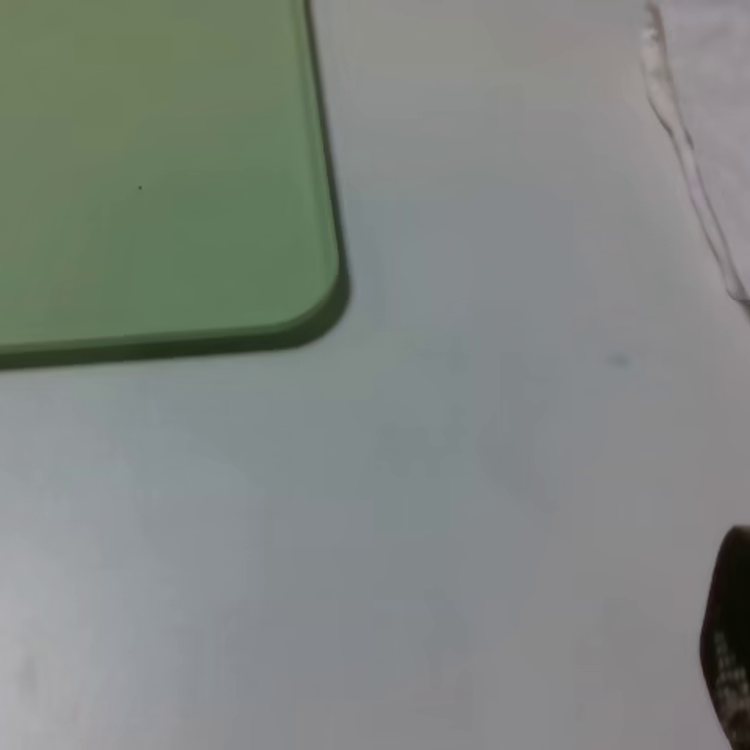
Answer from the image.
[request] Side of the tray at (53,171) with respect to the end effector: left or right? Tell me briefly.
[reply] Confirmed: left.
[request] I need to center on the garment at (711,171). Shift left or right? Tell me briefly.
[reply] Right.
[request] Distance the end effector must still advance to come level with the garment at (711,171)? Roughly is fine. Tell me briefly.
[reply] Still 324 millimeters.
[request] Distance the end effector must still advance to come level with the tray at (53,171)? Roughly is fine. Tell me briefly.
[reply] Something like 333 millimeters.
